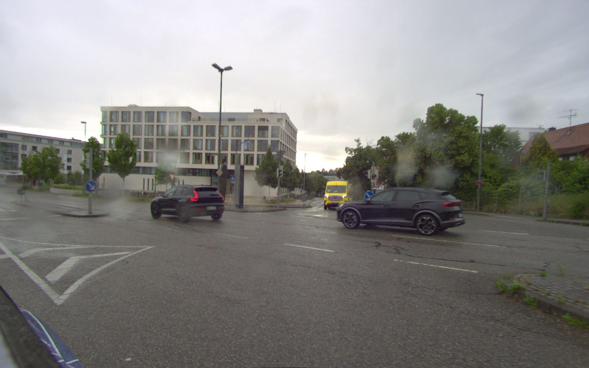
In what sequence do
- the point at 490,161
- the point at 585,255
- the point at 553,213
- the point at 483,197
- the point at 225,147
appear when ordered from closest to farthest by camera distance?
the point at 585,255 < the point at 553,213 < the point at 483,197 < the point at 490,161 < the point at 225,147

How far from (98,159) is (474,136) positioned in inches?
1833

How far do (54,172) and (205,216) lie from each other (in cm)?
5087

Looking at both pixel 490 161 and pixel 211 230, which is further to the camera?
pixel 490 161

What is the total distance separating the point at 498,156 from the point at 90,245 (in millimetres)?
50891

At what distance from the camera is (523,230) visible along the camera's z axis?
11.2m

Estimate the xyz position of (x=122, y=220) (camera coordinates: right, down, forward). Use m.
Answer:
(-7.97, 1.75, 14.61)

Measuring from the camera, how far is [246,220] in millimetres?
14815

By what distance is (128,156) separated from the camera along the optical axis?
125 feet

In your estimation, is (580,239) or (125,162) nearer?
(580,239)

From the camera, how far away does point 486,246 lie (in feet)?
25.8

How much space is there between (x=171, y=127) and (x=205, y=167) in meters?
13.4

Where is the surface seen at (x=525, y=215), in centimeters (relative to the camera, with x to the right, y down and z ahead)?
(1645, 223, 2136)

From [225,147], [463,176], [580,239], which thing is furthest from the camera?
[225,147]

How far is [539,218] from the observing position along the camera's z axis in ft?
63.4

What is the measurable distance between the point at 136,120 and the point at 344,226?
78931 mm

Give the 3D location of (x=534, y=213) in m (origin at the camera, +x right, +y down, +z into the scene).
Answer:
(16.55, 2.01, 20.67)

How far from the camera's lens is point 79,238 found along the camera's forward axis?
30.4 ft

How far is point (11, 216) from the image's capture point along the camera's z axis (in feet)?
54.4

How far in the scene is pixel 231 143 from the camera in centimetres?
7393

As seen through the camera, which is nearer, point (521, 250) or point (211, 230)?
point (521, 250)

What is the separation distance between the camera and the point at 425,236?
9.46m

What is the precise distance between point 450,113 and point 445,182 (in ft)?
23.9
